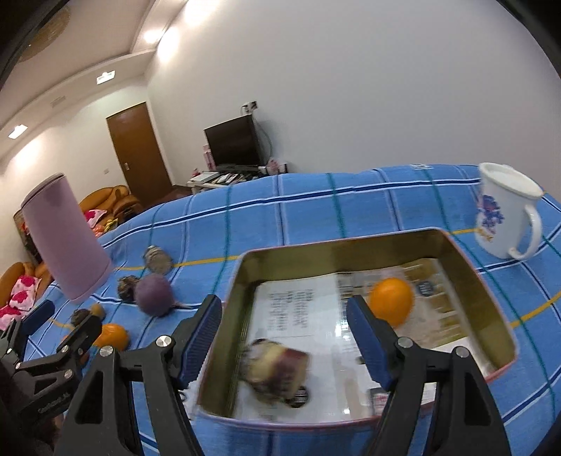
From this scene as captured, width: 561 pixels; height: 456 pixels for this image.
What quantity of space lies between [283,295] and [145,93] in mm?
4906

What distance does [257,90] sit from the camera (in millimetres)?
1422

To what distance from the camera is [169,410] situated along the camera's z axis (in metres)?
0.040

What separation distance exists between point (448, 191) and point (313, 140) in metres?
1.287

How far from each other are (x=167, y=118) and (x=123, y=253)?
3.589 metres

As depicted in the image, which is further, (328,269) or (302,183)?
(302,183)

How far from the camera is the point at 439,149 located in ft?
2.695

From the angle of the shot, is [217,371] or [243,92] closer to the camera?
[217,371]

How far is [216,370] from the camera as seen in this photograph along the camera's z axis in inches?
4.79

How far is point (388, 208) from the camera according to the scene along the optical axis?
0.262 metres

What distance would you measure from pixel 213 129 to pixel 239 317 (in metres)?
2.116

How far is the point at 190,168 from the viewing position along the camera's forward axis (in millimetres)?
3022

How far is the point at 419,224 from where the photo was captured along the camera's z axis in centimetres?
24.8

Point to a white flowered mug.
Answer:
(505, 214)

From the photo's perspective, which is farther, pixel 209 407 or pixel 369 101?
pixel 369 101

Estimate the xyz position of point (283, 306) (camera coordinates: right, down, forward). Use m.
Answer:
(0.000, 0.061, 0.198)

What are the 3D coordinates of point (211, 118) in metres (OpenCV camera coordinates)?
(-0.795, -1.363, 2.011)

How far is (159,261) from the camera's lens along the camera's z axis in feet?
0.904

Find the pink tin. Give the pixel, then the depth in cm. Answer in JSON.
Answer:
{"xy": [227, 317], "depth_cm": 15.6}
